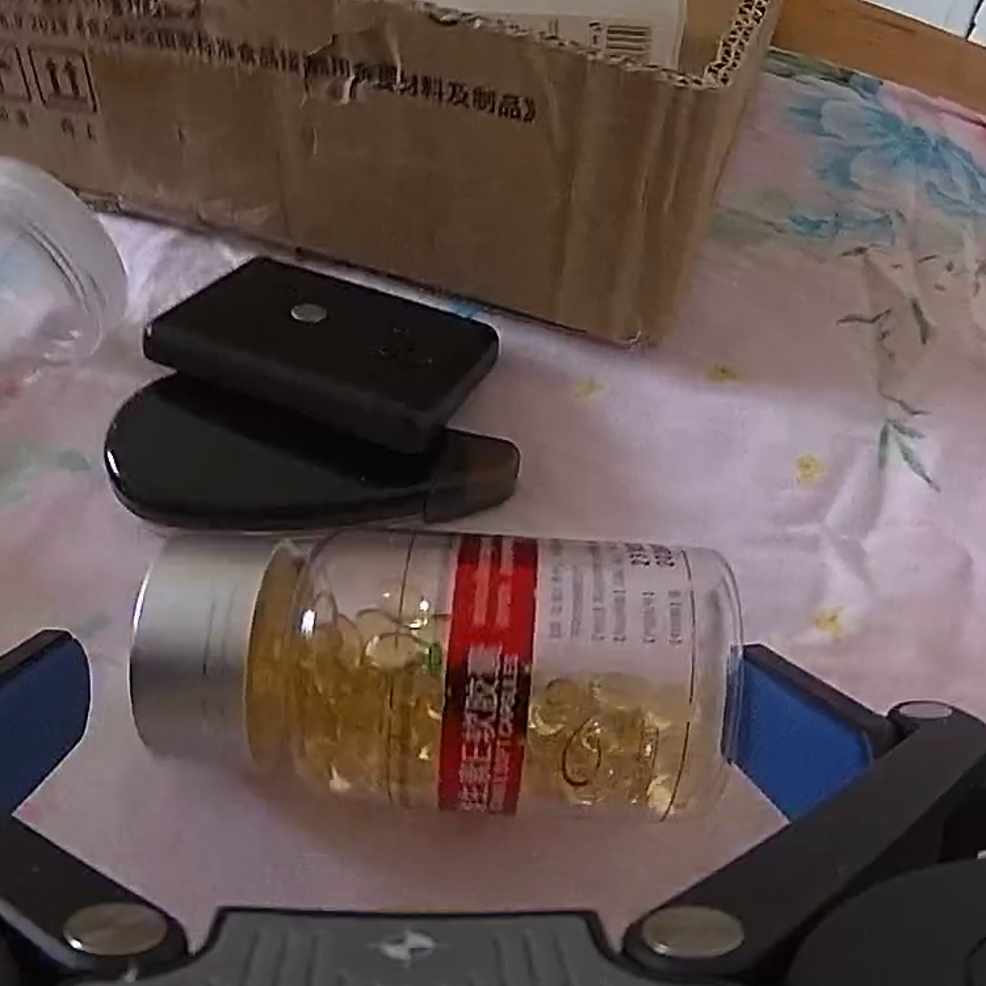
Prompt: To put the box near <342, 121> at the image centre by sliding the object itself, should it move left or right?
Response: Right

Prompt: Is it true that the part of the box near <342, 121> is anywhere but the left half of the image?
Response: No

